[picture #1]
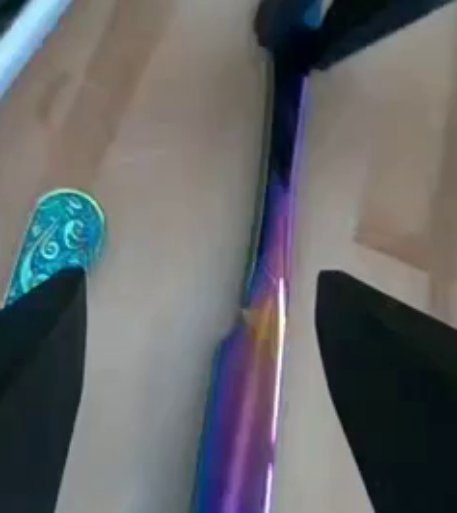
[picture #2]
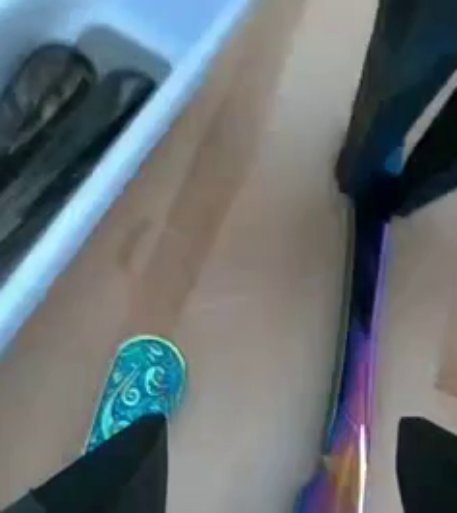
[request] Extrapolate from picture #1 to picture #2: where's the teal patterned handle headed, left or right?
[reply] right
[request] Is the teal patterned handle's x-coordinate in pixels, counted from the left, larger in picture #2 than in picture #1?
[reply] yes
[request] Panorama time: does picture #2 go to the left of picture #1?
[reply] yes
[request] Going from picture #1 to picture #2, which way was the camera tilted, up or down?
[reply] up
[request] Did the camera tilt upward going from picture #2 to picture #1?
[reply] no
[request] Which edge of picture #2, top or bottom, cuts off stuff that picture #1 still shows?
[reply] bottom
